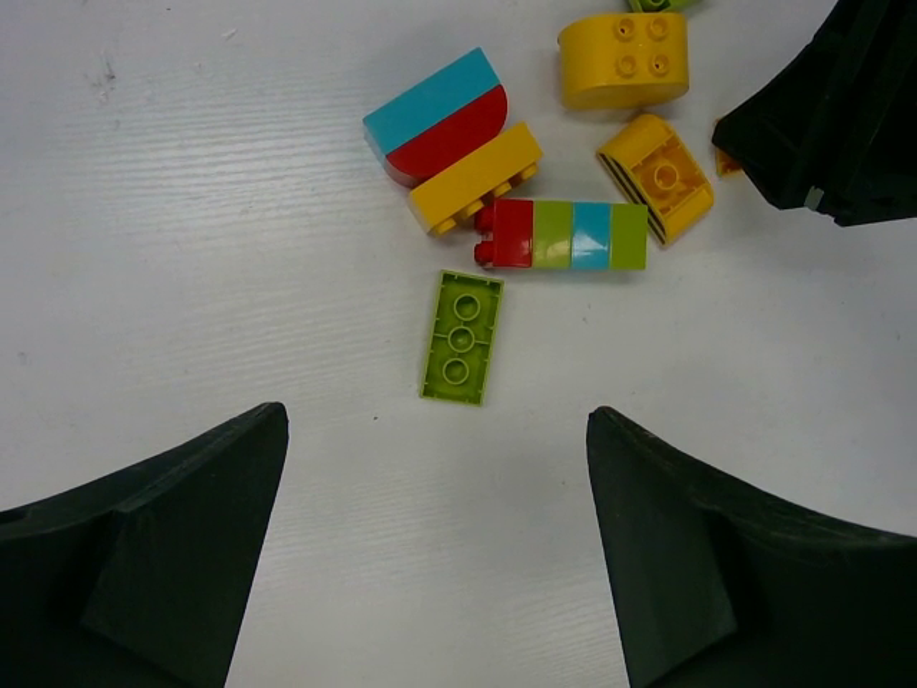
- Actual length of the yellow brick seen at (473, 179), please. (in centimetres)
- I'd say 6.5 centimetres.
- how far away is the red-green-cyan striped brick seen at (566, 234) from the camera in this shot
(in centimetres)
- Roughly 26.4 centimetres from the viewpoint.
- Would the yellow brick seen at (473, 179) make it through a 0.91 centimetres-wide passage?
- No
- How far away from the viewer does the yellow brick seen at (473, 179) sit? (in centimetres)
- 25.6 centimetres from the camera.
- I'd like the distance from the camera to the flat green brick seen at (462, 337). (in centimetres)
- Its depth is about 27.9 centimetres.
